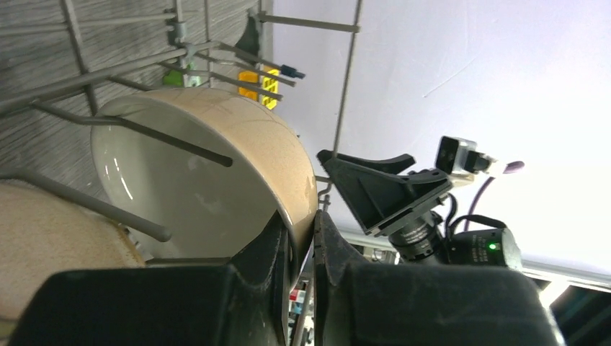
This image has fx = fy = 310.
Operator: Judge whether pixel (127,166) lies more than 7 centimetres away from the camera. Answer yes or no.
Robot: Yes
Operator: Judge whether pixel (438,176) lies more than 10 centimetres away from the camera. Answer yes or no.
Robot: Yes
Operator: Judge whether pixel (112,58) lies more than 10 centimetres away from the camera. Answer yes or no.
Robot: Yes
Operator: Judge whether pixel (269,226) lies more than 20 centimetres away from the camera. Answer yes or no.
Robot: No
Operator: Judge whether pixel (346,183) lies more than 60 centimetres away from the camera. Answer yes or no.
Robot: No
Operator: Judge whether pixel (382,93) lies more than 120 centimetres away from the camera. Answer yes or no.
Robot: No
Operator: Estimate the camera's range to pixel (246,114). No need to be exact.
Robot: 12 centimetres
